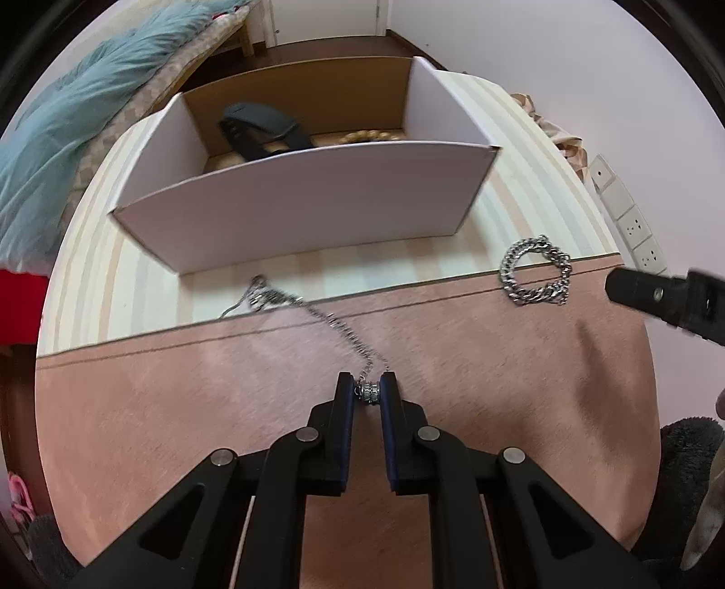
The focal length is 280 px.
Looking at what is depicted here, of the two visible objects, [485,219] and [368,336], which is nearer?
[368,336]

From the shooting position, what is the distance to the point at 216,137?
16.9 centimetres

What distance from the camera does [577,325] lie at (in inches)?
5.69

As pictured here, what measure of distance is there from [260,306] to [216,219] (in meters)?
0.053

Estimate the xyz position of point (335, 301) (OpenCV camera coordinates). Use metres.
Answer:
(-0.015, -0.003, 0.146)

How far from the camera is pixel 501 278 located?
0.502ft

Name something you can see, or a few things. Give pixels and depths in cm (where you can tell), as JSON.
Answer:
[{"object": "teal fluffy throw", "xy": [59, 132]}, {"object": "white box", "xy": [308, 199], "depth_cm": 11.4}, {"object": "black watch band", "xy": [263, 129]}, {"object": "thin chain necklace", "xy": [313, 312]}]

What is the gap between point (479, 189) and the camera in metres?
0.122

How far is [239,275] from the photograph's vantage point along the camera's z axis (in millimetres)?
149

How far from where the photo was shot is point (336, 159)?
95 millimetres

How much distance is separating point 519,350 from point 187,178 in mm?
243

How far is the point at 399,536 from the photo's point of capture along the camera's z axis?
10.3cm

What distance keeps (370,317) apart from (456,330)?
0.150 ft

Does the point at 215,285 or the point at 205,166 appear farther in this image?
the point at 205,166

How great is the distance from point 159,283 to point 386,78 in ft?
0.701

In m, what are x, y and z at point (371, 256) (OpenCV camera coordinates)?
(0.004, -0.029, 0.156)

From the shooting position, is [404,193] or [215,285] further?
[215,285]

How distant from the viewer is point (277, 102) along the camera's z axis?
156 millimetres
